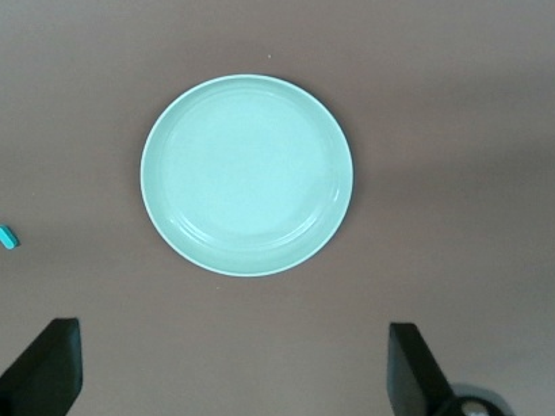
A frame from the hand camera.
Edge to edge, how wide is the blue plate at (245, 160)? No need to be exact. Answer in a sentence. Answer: I'd put it at 20 centimeters.
